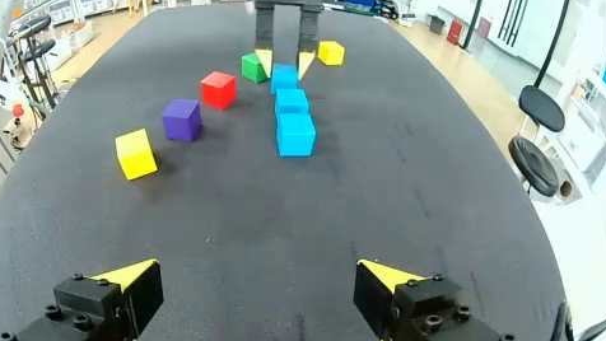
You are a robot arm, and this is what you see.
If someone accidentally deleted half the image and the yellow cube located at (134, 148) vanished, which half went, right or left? left
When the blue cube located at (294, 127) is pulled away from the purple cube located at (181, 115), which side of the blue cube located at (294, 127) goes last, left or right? left
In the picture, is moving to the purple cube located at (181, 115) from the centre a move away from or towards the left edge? towards
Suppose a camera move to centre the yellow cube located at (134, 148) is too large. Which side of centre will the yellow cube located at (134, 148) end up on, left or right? right
